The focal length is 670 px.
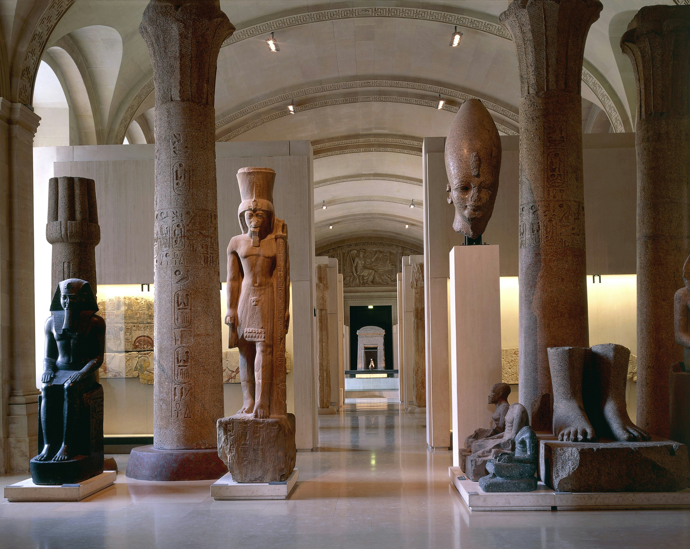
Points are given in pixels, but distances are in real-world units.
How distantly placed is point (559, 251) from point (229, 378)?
6.01 meters

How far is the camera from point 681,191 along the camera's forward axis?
8.41m

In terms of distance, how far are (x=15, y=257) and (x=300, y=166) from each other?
4205 mm

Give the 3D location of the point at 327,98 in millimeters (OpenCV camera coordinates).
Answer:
(-469, -4701, 17922)

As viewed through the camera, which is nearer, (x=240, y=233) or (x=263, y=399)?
(x=263, y=399)

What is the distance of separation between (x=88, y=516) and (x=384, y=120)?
16.0 meters

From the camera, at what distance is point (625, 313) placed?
35.3ft

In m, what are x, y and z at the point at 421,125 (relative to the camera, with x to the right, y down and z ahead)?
(2.30, -4.43, 19.95)

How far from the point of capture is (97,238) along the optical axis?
872 centimetres

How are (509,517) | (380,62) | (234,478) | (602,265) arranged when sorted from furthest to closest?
(380,62)
(602,265)
(234,478)
(509,517)

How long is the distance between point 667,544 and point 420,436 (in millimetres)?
6776

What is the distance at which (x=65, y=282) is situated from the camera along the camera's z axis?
698 cm

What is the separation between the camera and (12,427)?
8523mm

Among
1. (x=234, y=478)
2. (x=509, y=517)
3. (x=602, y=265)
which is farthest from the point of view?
(x=602, y=265)

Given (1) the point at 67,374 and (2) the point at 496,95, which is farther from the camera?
(2) the point at 496,95

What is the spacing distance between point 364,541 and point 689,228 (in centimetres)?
592

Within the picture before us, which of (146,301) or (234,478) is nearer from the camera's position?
(234,478)

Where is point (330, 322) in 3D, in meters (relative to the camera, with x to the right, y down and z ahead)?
(-0.39, 1.26, 17.58)

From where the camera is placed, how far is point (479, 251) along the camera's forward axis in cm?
716

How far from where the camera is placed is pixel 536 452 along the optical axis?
602cm

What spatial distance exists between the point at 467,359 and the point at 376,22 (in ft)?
31.9

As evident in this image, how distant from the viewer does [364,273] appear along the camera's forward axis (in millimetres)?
36500

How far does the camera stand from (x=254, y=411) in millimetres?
6699
